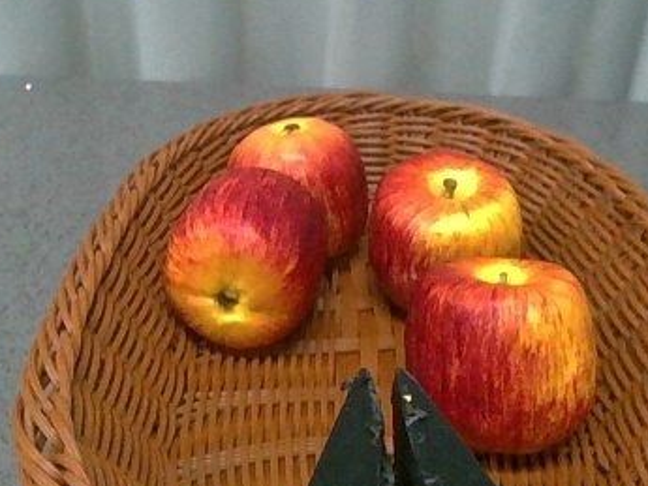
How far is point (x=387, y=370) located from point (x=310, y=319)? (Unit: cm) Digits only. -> 4.6
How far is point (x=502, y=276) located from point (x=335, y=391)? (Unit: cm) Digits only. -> 8.5
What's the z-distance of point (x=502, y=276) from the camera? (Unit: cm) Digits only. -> 26.6
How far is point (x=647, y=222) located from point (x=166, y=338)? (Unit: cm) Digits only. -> 20.5
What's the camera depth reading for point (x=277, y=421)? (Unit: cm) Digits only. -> 28.9
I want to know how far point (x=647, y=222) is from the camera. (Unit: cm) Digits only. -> 31.6
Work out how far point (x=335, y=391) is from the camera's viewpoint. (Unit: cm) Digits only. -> 30.5
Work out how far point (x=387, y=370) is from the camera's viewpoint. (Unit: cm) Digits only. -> 31.7
